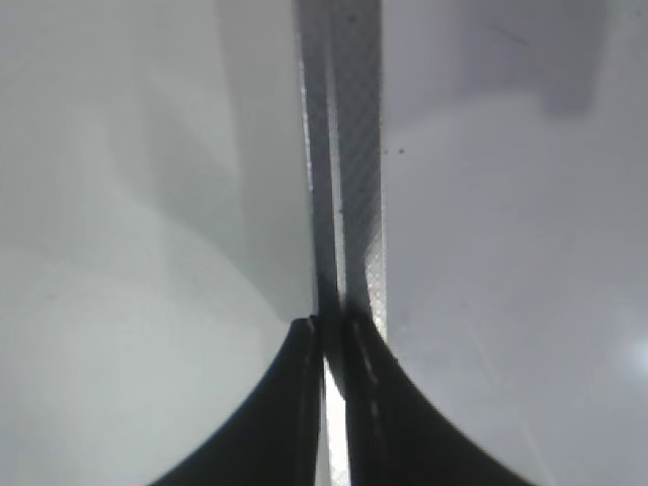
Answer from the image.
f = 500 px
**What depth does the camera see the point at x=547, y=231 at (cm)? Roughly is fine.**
about 14 cm

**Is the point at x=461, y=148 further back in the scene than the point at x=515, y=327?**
no

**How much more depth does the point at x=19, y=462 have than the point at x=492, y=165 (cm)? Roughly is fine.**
about 3 cm

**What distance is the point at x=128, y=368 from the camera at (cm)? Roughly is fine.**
about 14 cm

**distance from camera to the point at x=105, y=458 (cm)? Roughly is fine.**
about 16 cm

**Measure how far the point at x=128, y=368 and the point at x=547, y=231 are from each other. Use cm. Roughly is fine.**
about 12 cm

